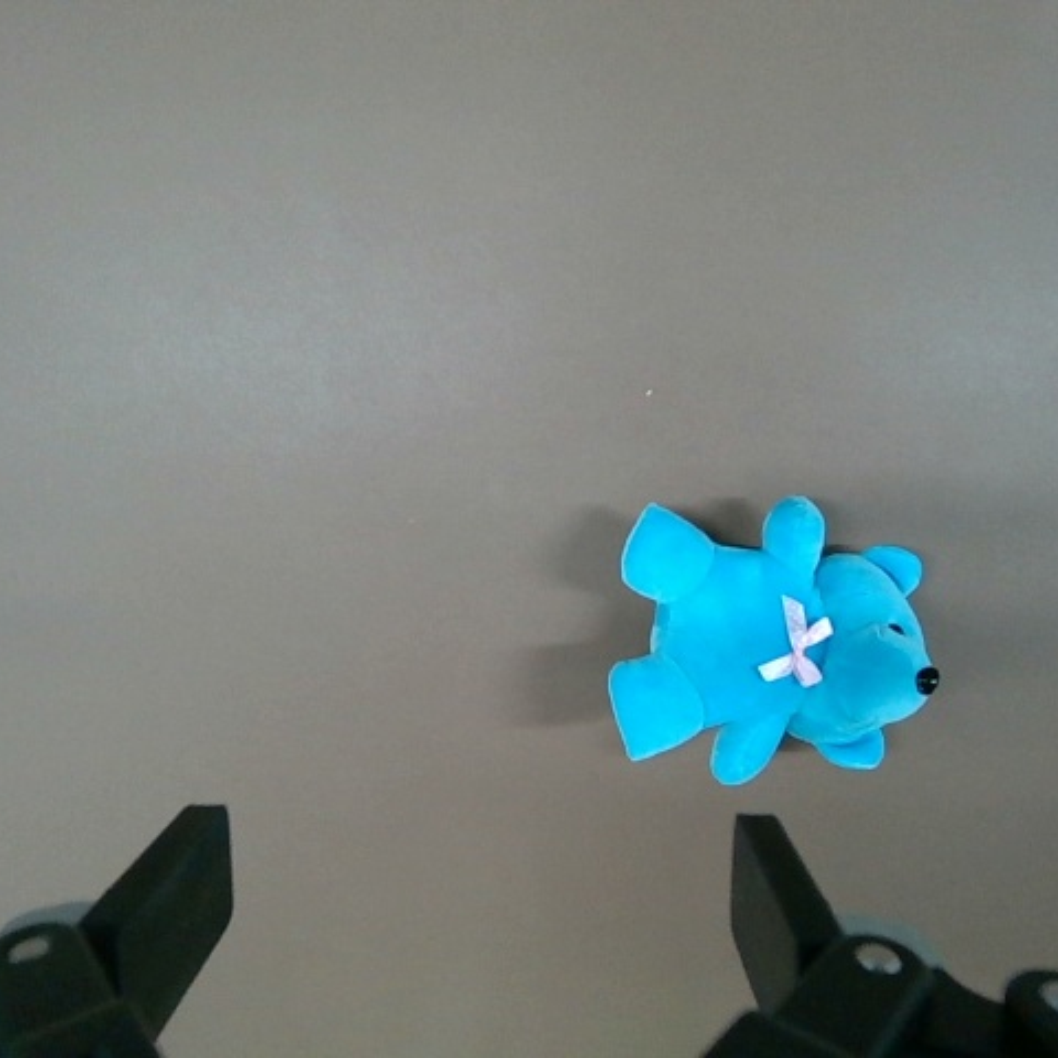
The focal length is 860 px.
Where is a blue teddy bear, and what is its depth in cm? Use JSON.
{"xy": [763, 649], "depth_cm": 50.7}
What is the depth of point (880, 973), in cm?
9.6
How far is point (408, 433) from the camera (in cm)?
54.2
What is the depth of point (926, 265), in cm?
51.6
